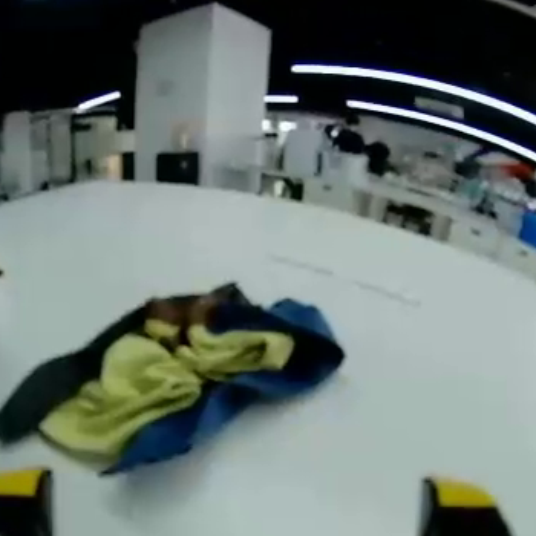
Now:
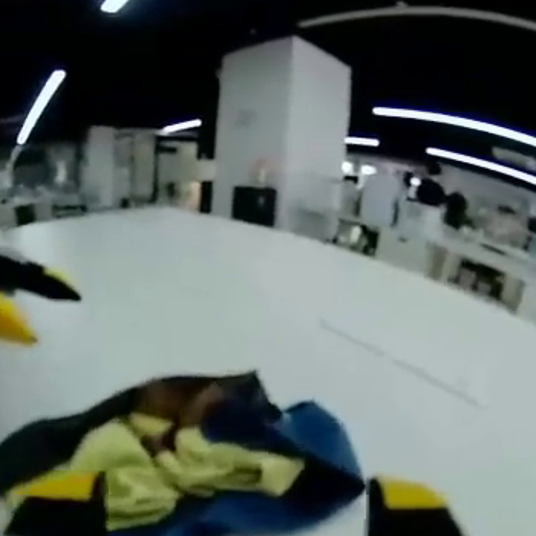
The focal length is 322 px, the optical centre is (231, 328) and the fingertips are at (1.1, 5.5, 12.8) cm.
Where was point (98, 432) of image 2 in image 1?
[116, 347]
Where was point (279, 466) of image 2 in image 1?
[278, 339]
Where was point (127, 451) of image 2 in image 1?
[150, 352]
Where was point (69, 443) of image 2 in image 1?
[94, 361]
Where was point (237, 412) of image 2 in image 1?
[232, 309]
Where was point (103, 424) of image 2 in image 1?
[118, 340]
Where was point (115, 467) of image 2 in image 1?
[144, 367]
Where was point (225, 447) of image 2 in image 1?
[231, 334]
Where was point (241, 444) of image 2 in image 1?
[243, 329]
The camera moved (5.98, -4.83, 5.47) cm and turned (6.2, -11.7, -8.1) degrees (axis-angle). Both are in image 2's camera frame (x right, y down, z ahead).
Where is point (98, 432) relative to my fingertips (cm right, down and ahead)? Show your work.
Match in image 1: (116, 347)
Lens distortion: too large to triangulate
Depth by eye ~ 23.2 cm
Right of the camera ~ -10.6 cm
Down from the camera ~ 8.3 cm
From the fingertips = (right, down, depth) - fingertips = (-10.6, 8.3, 23.2) - (1.1, 5.5, 12.8) = (-11.7, 2.8, 10.4) cm
Between the fingers? no
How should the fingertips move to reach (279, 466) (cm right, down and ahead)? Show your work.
Match in image 1: (278, 339)
Lens distortion: too large to triangulate
Depth by eye ~ 21.4 cm
Right of the camera ~ 3.4 cm
Down from the camera ~ 9.9 cm
From the fingertips = (right, down, depth) - fingertips = (3.4, 9.9, 21.4) - (1.1, 5.5, 12.8) = (2.3, 4.4, 8.6) cm
Between the fingers? no
